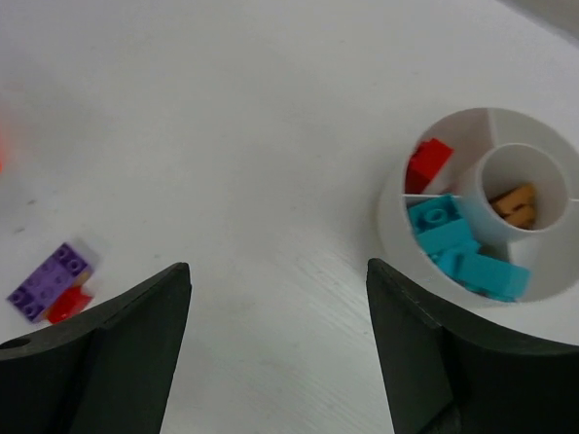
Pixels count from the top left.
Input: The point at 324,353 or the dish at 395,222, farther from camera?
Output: Probably the point at 324,353.
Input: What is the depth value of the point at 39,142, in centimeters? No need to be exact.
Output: It's roughly 37cm from the lens.
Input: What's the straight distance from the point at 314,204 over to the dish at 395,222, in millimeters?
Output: About 100mm apart.
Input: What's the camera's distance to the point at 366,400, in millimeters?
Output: The point at 366,400 sits about 317mm away.
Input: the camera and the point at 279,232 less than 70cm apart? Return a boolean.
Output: True
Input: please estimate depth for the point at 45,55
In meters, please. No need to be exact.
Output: Close to 0.40m.
